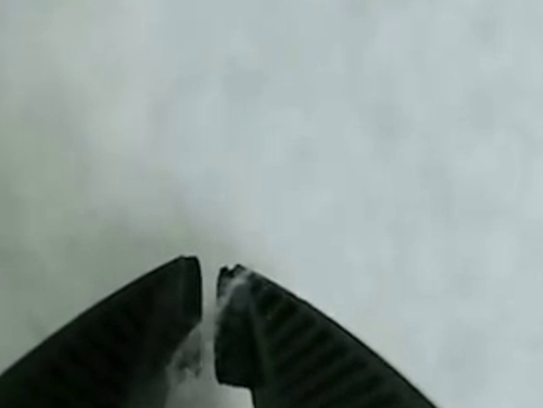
(1) Could you work out the distance between the surface at (531,244) and the surface at (450,142), in inches? Leave out the unit.
Solution: 0.9
(2) Which object lies further away from the lens, the surface at (114,362) or the surface at (450,142)?
Solution: surface at (450,142)
(3) What's the depth of the surface at (531,310) in this frame, in inches? Leave out the unit.
Solution: 5.3
(4) What depth would a depth sensor at the camera report for the surface at (108,149), in inches? Leave out the unit.
Solution: 5.5
(5) How far does the camera sit from the surface at (533,350), in inches? Leave out the unit.
Solution: 5.3
(6) Please tell me the depth of the surface at (344,156) as seen from the camera. Report lengths in inches. Leave out the unit.
Solution: 5.4
